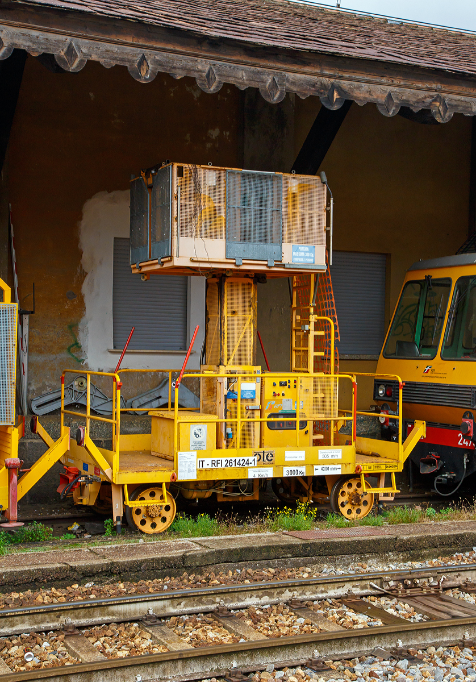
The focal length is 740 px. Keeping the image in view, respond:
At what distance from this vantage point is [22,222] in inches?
477

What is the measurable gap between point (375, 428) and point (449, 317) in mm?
3176

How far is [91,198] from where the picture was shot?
498 inches

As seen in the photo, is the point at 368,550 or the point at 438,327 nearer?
the point at 368,550

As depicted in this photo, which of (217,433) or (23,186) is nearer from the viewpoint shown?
(217,433)

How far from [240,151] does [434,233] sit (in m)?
4.63

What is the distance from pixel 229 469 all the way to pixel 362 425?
526cm

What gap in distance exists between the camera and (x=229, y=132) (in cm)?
1374

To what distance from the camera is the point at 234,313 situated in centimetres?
912

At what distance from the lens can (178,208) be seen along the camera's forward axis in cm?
839

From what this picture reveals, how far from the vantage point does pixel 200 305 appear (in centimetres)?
1360

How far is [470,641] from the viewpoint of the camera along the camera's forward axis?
5469 mm

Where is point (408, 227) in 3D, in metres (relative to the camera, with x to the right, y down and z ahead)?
(3.51, -2.33, 15.32)

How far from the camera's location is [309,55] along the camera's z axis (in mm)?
9023

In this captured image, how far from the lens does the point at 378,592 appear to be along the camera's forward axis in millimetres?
6430

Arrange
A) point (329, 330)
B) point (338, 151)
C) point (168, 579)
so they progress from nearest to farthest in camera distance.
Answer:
point (168, 579) → point (329, 330) → point (338, 151)

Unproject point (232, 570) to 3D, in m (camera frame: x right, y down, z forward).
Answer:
(-0.06, 2.14, 6.93)

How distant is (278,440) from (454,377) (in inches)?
121

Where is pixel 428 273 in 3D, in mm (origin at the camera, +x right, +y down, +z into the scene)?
(2957, -1044, 11547)

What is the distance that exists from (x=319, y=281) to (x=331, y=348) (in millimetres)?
1092

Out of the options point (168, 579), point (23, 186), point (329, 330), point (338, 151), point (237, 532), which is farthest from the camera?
point (338, 151)

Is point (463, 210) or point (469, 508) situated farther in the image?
point (463, 210)

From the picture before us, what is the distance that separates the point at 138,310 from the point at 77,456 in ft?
15.4
